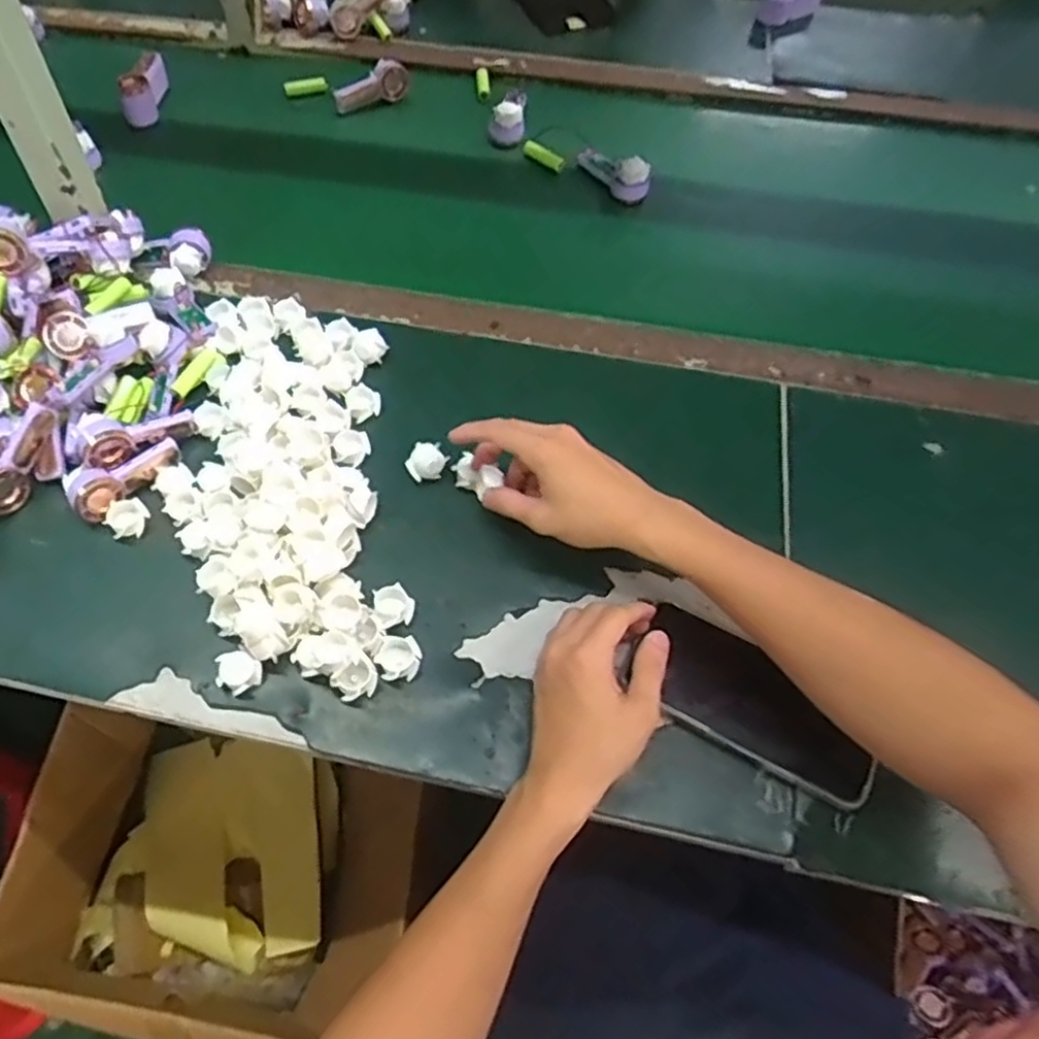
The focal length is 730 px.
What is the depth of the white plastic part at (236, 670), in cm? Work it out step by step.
Edges: (216, 673), (262, 673)
Actual size across the view ≈ 3.3 cm
Size in pixels = 262 - 216 = 46 px
Distance from the camera = focal length × actual size / size in pixels = 730 × 3.3 / 46 = 52.4 cm
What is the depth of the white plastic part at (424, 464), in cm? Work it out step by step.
Edges: (404, 462), (448, 462)
Actual size across the view ≈ 3.6 cm
Size in pixels = 448 - 404 = 44 px
Distance from the camera = focal length × actual size / size in pixels = 730 × 3.6 / 44 = 59.7 cm
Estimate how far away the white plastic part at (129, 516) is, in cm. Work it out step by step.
Edges: (104, 518), (150, 518)
Actual size across the view ≈ 3.6 cm
Size in pixels = 150 - 104 = 46 px
Distance from the camera = focal length × actual size / size in pixels = 730 × 3.6 / 46 = 57.1 cm
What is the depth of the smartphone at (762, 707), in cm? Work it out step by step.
Edges: (656, 605), (864, 802)
Actual size across the view ≈ 19.9 cm
Size in pixels = √((864 - 656)² + (802 - 605)²) = 286 px
Distance from the camera = focal length × actual size / size in pixels = 730 × 19.9 / 286 = 50.8 cm
